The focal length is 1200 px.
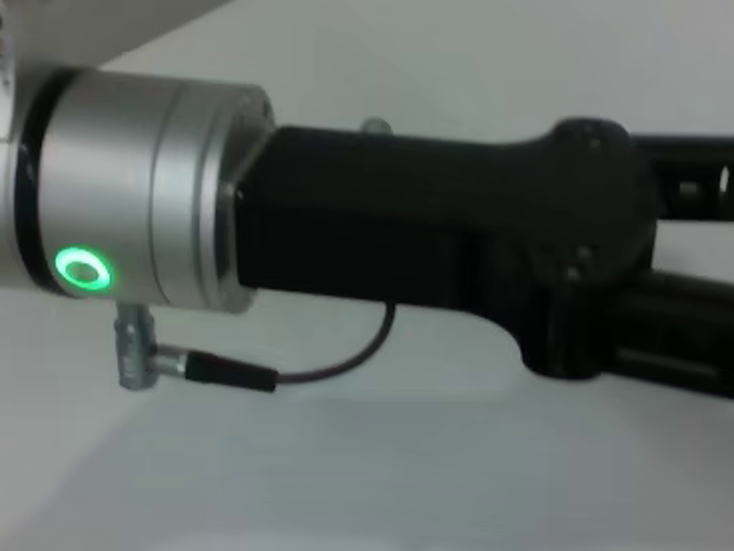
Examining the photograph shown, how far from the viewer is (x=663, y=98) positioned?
20.77 inches

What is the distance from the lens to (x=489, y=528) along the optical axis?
40.6 centimetres

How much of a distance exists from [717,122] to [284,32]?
10.00 inches

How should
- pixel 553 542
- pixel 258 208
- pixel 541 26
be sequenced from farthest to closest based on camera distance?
pixel 541 26 → pixel 553 542 → pixel 258 208

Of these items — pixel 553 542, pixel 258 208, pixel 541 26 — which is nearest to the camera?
pixel 258 208

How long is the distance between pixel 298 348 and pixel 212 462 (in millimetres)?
59

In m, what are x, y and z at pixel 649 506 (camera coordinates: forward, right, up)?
(0.394, 0.092, -0.075)

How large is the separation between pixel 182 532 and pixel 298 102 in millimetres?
248

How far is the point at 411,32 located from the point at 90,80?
0.35m

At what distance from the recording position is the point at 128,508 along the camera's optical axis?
18.17 inches

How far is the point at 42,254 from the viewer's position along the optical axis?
11.21 inches

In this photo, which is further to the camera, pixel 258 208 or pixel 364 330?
pixel 364 330

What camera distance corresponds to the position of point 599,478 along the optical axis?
40.7 centimetres

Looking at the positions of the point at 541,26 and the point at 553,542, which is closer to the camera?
the point at 553,542

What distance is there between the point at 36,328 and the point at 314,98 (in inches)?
6.96

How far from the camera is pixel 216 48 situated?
0.67 m

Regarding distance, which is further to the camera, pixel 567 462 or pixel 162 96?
pixel 567 462

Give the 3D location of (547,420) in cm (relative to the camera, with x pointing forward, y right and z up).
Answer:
(43.0, 6.4, -5.2)

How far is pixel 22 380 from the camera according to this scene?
0.53 m

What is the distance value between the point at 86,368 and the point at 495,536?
0.21m

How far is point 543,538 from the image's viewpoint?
397 mm

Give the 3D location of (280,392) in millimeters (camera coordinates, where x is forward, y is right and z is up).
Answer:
(479, -34, -46)

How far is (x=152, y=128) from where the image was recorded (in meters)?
0.28
